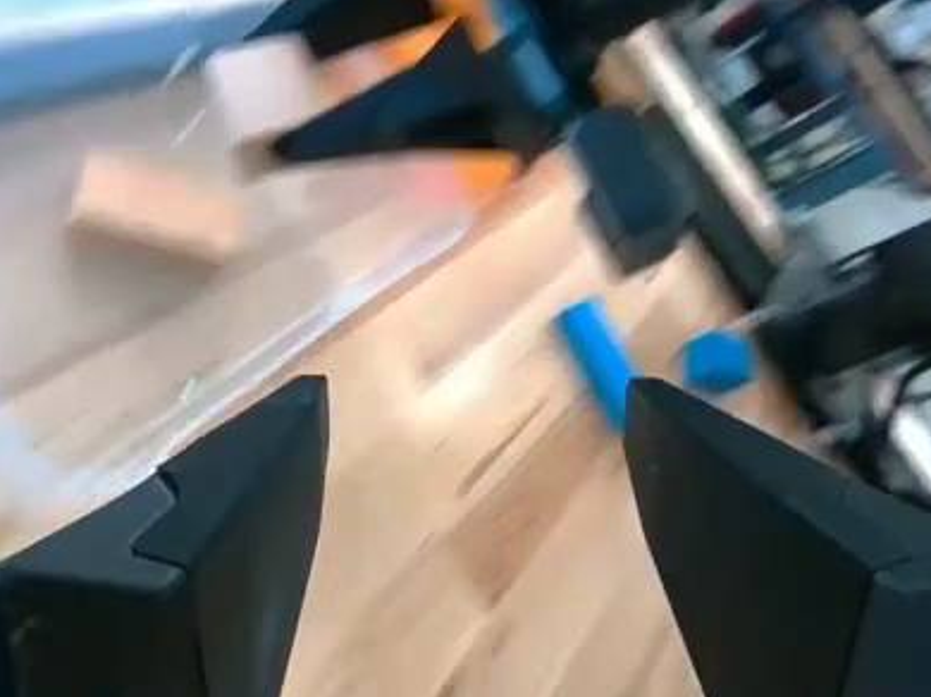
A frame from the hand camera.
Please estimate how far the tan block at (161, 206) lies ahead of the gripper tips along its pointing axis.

The tan block at (161, 206) is 18.4 cm ahead.

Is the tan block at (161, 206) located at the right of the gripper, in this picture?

No.

